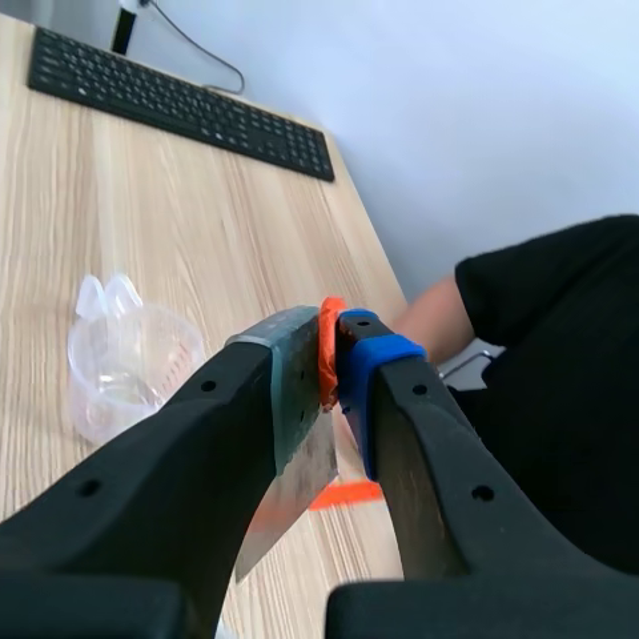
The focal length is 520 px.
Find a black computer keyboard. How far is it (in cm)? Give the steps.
Pixel: (73, 72)
Endpoints: (33, 57), (328, 155)
Size in the image = √((328 - 33)² + (155 - 57)²) = 311 px
True size ≈ 40.8 cm
Depth = focal length × true size / size in the image = 520 × 40.8 / 311 = 68.2 cm
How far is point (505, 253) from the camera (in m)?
0.672
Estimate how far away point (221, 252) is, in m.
0.603
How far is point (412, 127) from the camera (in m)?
0.877
